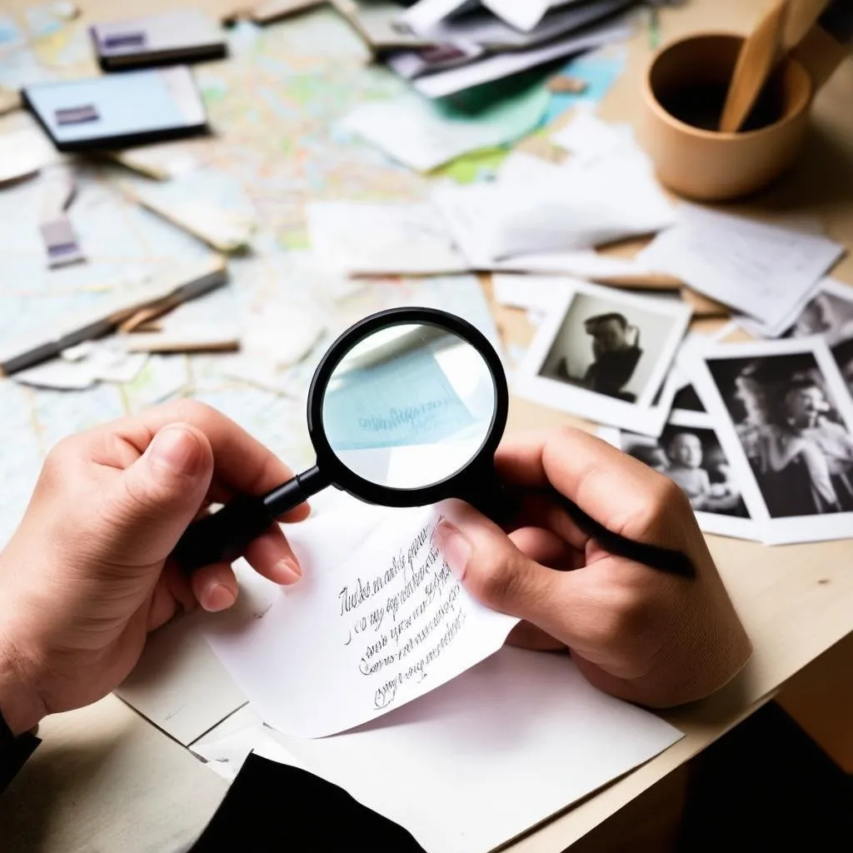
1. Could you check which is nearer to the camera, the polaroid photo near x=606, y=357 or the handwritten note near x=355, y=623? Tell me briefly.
The handwritten note is closest.
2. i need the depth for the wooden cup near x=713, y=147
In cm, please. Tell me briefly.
Roughly 77.3 centimeters.
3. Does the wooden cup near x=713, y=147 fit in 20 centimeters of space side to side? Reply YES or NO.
YES
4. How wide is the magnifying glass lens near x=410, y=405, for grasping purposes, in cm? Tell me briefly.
My estimate is 6.5 centimeters.
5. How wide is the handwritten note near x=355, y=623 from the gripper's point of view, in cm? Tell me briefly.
Maybe 10.3 centimeters.
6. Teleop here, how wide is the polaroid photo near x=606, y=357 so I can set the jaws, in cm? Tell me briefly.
Looks like 8.0 centimeters.
